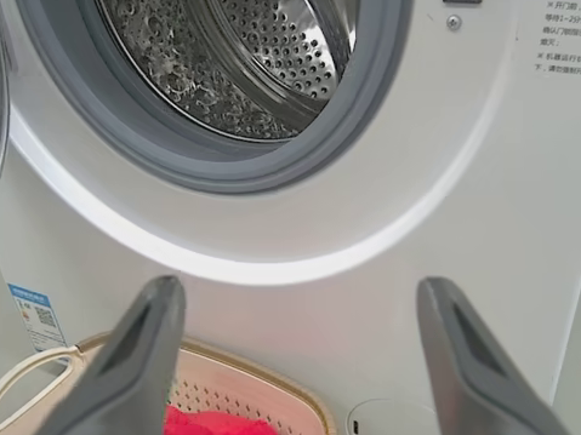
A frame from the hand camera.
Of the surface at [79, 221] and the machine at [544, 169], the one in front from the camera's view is the machine at [544, 169].
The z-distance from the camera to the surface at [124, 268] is 54.6 cm.
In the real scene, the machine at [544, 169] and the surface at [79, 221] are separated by 39.4 cm, point to point.
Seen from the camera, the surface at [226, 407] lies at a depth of 54.8 cm.
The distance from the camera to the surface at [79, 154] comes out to 52.6 cm.
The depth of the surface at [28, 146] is 53.5 cm.
